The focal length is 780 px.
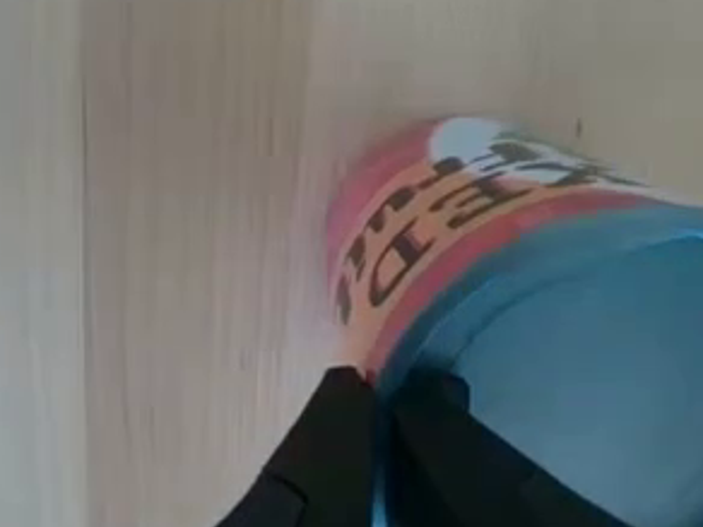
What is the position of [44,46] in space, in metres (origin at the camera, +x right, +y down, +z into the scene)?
(-0.063, -0.044, 0.153)

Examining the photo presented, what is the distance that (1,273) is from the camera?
169mm

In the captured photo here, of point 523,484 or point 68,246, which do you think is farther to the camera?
point 68,246

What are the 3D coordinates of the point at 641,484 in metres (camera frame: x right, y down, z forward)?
(0.043, 0.033, 0.119)

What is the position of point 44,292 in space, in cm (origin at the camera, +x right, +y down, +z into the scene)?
(-7.0, 0.7, 17.1)

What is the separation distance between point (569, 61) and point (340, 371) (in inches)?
3.72

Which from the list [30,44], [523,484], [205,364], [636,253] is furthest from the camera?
[205,364]

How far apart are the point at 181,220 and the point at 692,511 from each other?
111 mm

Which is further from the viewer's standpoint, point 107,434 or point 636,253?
point 107,434

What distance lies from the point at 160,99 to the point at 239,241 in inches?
1.38

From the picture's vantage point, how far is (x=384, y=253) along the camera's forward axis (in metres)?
0.122

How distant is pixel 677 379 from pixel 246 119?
0.314ft

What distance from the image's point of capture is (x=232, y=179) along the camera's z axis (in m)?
0.166

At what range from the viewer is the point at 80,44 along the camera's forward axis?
6.04 inches

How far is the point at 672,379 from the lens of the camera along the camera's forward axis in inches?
4.54

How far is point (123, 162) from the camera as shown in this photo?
0.533ft

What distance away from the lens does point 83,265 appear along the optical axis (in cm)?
17.0

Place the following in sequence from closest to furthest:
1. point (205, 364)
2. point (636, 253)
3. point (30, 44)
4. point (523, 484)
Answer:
1. point (523, 484)
2. point (636, 253)
3. point (30, 44)
4. point (205, 364)

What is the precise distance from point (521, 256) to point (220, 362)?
10.2 centimetres

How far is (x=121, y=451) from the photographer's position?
18.7cm

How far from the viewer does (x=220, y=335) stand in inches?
7.02

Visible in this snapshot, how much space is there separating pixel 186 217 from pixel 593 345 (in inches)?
3.63

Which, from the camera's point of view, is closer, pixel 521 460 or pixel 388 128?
pixel 521 460
